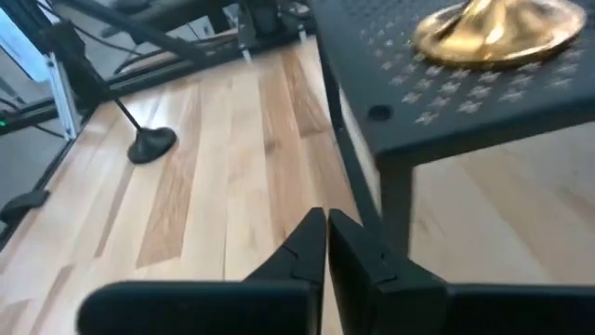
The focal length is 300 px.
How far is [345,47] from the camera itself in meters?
0.17

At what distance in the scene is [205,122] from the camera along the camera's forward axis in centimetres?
41.8

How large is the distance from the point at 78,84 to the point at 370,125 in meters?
0.60

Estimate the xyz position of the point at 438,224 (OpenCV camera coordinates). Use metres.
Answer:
(0.106, 0.043, 0.227)

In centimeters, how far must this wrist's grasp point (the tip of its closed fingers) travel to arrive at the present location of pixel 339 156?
19.9

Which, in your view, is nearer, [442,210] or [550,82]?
[550,82]

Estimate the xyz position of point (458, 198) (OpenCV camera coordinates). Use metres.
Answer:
(0.127, 0.024, 0.237)

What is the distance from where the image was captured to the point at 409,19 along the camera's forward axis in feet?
0.56

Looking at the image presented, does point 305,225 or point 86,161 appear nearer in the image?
point 305,225

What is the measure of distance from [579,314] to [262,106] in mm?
393

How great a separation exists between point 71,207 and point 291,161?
0.894 feet

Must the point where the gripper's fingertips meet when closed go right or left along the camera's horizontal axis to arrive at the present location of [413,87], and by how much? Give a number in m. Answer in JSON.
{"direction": "right", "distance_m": 0.038}

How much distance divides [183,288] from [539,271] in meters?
0.23

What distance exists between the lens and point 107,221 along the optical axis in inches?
12.78

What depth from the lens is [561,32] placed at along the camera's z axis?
11.9 cm

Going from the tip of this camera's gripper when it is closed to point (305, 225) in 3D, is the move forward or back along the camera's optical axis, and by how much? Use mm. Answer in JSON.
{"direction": "back", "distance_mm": 23}

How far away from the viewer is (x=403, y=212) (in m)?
0.12

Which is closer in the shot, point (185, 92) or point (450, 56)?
point (450, 56)

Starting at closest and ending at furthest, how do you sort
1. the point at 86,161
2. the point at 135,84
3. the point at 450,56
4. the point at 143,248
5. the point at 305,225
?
the point at 305,225
the point at 450,56
the point at 143,248
the point at 86,161
the point at 135,84

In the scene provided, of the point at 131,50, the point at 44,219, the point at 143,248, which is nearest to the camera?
the point at 143,248

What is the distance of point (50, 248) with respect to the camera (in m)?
0.32

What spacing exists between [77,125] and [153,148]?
22.0cm

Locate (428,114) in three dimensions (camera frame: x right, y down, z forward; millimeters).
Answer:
(48, -20, 112)

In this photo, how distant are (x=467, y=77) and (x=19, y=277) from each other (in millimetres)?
412

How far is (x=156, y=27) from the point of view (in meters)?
0.72

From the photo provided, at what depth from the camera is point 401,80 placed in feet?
0.43

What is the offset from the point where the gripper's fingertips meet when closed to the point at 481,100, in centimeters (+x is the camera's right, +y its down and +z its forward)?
(5.6, -4.3, 0.1)
